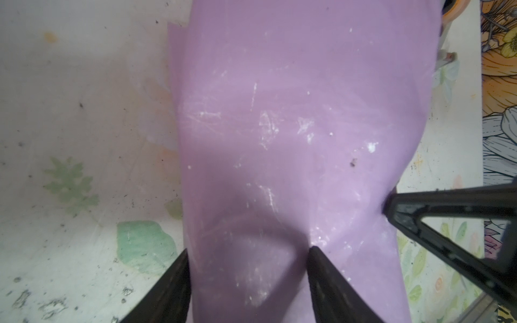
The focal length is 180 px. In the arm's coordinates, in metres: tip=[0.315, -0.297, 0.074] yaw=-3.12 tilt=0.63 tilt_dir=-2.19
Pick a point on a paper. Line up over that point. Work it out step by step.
Paper: pixel (279, 112)
Where the gripper would land: (250, 260)
Offset right in the picture ≈ 0.002 m
Offset up in the picture ≈ 0.067 m
Picture right, in the arm's axes = (cos(yaw), sin(yaw)) = (cos(-3.12), sin(-3.12)) = (-1.000, -0.022)
Picture up, in the arm's axes = (-sin(yaw), cos(yaw)) = (0.022, -1.000)
Move = offset right * picture right + offset up * picture up = 0.002 * (-1.000, -0.022) + 0.067 * (0.022, -1.000) = (-0.001, -0.067) m
Target = tip + move = (0.315, -0.297) + (-0.001, -0.067) = (0.314, -0.364) m
Length of the move = sqrt((-0.001)^2 + (-0.067)^2) = 0.067 m
Lined up to begin with (within 0.02 m)? 0.067 >= 0.02, so no
